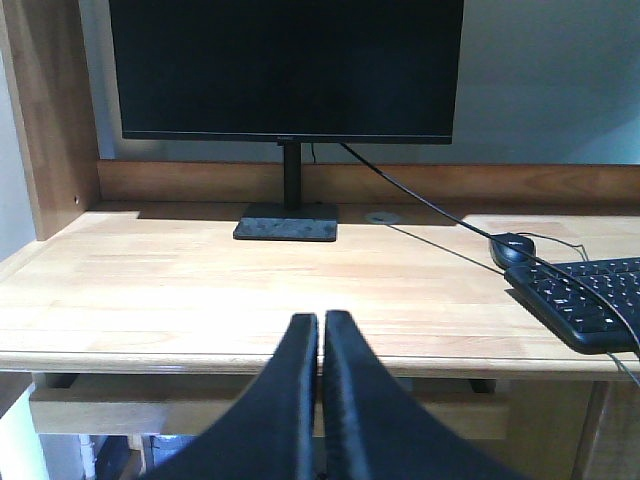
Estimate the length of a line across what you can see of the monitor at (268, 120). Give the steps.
Real size ≈ 55.1 cm
Edges: (121, 120), (453, 120)
Size in pixels = 453 − 121 = 332 px
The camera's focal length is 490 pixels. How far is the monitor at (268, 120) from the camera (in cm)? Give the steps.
Depth = focal length × real size / size in pixels = 490 × 55.1 / 332 = 81.3 cm
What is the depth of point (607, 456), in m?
0.588
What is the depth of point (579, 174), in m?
1.004
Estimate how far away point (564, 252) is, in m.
0.794
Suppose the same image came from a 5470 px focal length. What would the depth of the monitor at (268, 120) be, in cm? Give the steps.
Depth = focal length × real size / size in pixels = 5470 × 55.1 / 332 = 907.8 cm
